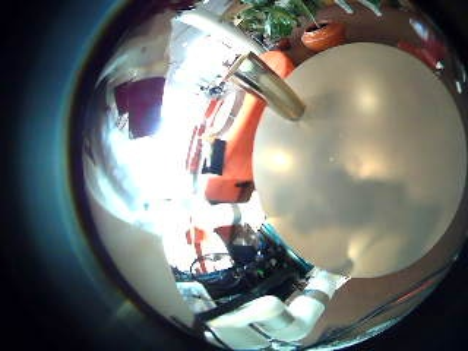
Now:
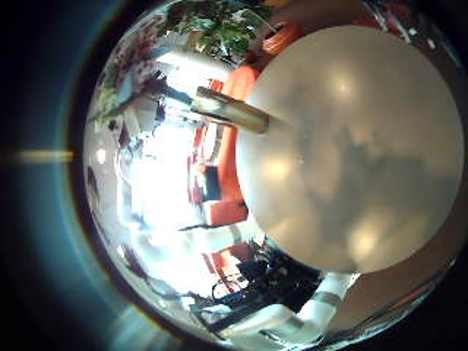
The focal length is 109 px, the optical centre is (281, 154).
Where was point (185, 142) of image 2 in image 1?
[196, 110]
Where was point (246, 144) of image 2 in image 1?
[270, 127]
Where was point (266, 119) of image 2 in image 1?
[302, 107]
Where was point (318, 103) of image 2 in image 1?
[358, 110]
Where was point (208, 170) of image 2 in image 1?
[216, 143]
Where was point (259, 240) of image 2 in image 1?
[255, 225]
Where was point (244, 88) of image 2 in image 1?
hidden
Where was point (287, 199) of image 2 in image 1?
[303, 192]
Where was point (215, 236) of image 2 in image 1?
[215, 212]
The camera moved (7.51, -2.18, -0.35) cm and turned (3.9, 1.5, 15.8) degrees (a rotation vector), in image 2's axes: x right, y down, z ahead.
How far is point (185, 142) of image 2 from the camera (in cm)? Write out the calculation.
Match in image 1: (196, 110)
Lens distortion: too large to triangulate
Depth by eye ≈ 364.6 cm
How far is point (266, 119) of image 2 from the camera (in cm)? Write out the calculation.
Match in image 1: (302, 107)
Lens distortion: small
With the camera's turn undone = (302, 107) rotated by (-3.9, -1.5, -15.8) degrees = (286, 112)
Shift in x = 286 − 266 = 20 px
Pixels from centre = 286 − 281 = 5 px
Depth = (focal length × move right − pixels from centre × move ahead) ÷ shift = (109 × 7.51 − 5 × (-0.35)) ÷ 20 = (818.59 − (-1.75)) ÷ 20 = 820.34 ÷ 20 = 41.0 cm
